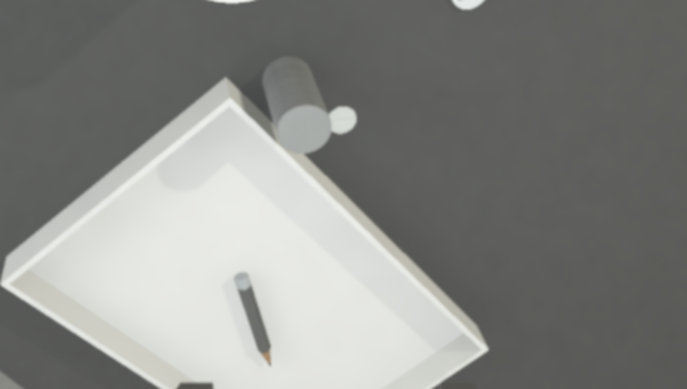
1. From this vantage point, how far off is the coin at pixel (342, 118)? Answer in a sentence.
I'd estimate 51.6 centimeters.
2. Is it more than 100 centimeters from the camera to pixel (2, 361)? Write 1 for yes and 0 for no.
0
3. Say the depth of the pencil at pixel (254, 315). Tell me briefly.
Maybe 58.3 centimeters.
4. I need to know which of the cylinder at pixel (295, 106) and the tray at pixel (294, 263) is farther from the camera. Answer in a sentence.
It's the tray.
